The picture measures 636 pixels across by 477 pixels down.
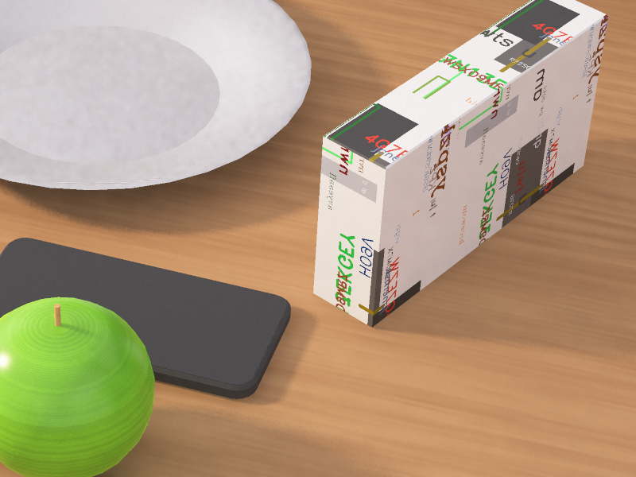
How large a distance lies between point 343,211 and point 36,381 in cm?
17.9

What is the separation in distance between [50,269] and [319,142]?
17.7 cm

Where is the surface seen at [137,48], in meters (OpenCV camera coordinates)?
(-0.100, -0.106, 1.097)

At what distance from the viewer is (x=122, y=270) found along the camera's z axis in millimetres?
940

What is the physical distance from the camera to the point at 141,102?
1.056 metres

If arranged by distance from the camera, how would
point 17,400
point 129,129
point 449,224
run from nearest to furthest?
point 17,400 → point 449,224 → point 129,129

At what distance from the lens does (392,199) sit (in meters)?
0.887

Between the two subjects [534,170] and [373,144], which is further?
[534,170]

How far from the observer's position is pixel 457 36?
3.705ft

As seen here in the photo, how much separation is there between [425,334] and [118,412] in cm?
18.1

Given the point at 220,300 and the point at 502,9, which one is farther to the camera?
the point at 502,9

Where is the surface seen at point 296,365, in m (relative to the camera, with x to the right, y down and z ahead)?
(-0.010, 0.058, 0.906)

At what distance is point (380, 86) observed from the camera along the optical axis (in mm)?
1086

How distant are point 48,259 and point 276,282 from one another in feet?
0.358

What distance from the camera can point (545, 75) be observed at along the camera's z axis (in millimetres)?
953

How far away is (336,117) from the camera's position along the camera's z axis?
3.482 feet

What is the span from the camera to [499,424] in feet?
2.895
